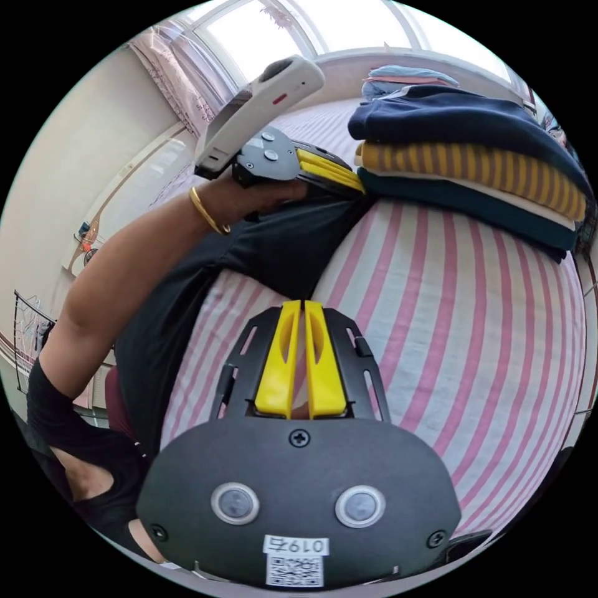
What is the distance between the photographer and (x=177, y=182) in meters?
1.044

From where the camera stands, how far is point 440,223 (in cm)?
15.8

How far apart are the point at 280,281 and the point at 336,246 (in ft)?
0.260

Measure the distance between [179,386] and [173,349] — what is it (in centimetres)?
6.0

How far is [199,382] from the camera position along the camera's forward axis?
19.8 centimetres

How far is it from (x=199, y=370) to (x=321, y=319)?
20.1 cm

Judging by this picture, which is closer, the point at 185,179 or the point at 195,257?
the point at 195,257

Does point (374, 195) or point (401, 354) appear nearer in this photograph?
point (401, 354)

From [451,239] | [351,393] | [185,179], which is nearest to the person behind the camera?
[351,393]

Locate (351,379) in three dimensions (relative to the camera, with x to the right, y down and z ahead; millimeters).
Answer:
(21, 32, 67)

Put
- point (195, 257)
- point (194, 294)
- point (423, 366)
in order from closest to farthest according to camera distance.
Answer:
point (423, 366), point (194, 294), point (195, 257)

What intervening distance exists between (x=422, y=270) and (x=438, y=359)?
0.087m

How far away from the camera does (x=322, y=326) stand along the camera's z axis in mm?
95

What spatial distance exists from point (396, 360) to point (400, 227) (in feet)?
0.502

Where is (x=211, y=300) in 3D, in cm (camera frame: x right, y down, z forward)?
(-13.6, -0.5, 24.4)

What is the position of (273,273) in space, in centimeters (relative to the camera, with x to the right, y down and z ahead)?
(-3.4, -3.7, 21.2)

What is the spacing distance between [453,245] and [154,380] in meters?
0.497

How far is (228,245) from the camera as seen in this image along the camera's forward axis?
270 millimetres

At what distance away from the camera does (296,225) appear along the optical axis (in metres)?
0.230

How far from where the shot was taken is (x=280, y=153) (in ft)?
0.422

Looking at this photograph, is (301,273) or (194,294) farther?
(194,294)

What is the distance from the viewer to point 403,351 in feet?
0.414

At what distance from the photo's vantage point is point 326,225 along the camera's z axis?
0.696 ft
